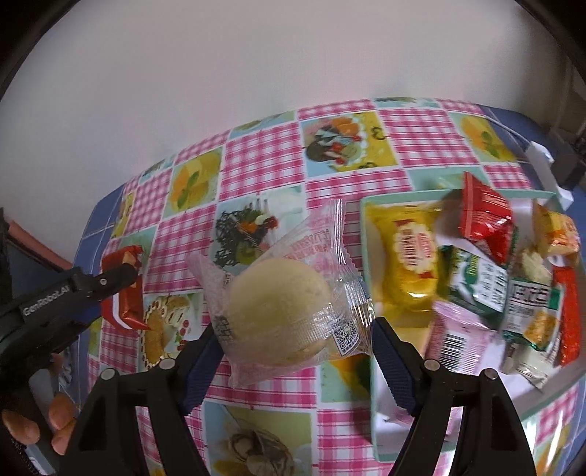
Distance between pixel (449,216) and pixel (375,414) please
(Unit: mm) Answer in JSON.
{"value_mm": 200}

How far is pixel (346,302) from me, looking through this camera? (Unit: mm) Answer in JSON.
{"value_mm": 110}

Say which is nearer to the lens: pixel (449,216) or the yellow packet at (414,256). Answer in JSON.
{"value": "yellow packet at (414,256)"}

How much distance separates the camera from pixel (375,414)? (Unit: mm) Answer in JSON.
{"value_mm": 130}

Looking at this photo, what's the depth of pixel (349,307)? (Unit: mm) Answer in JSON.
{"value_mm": 109}

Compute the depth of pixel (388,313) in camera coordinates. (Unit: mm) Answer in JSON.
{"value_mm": 161}

